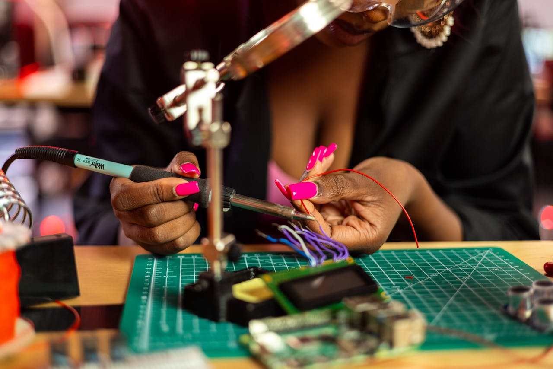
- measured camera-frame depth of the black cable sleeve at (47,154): 26.1 inches
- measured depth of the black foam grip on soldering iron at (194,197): 25.3 inches
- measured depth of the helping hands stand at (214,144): 19.9 inches
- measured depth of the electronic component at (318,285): 21.3 inches
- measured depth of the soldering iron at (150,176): 25.9 inches
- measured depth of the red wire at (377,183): 27.1 inches
